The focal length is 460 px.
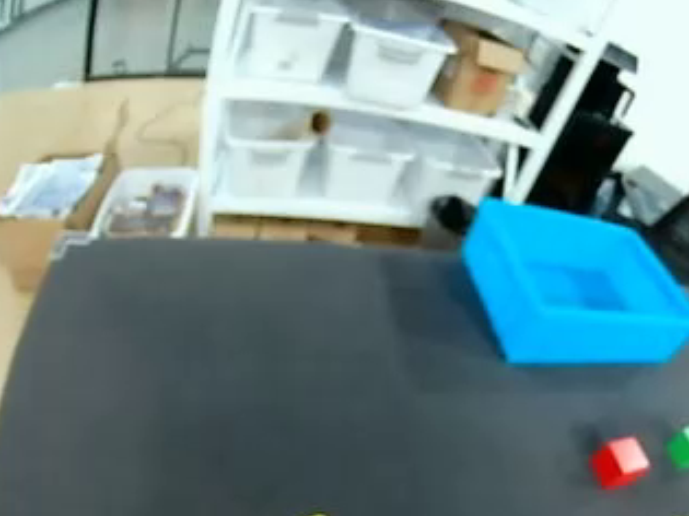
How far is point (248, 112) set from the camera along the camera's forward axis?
1.538 m

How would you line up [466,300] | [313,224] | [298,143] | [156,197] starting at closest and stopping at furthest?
[466,300] → [298,143] → [156,197] → [313,224]

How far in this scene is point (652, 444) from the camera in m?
0.322

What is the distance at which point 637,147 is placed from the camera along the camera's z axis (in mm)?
2068

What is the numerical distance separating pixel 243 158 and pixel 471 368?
1271 millimetres

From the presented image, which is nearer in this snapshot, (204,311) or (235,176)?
(204,311)

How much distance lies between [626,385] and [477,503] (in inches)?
8.99

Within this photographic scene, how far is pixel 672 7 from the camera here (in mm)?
1652

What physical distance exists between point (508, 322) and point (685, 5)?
236.6 centimetres

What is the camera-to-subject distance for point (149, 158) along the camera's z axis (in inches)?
79.90

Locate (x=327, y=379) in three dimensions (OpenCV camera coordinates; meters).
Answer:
(-0.014, 0.086, 0.328)

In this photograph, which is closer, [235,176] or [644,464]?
[644,464]

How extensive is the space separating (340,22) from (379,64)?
7.43 inches

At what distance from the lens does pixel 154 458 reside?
0.253 metres

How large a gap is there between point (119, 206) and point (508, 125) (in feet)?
4.390

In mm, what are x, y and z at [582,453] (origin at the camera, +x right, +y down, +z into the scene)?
(185, 155, 306)

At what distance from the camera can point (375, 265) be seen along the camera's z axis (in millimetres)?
452

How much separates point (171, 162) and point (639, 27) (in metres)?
2.256

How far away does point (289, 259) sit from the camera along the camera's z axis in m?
0.428

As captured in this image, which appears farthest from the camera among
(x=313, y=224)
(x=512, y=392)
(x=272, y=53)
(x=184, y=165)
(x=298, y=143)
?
(x=184, y=165)

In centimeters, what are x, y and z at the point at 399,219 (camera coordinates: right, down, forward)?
(19.3, -13.8, 166.4)

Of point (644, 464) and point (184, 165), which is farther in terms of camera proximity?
point (184, 165)

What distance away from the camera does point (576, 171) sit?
1711mm
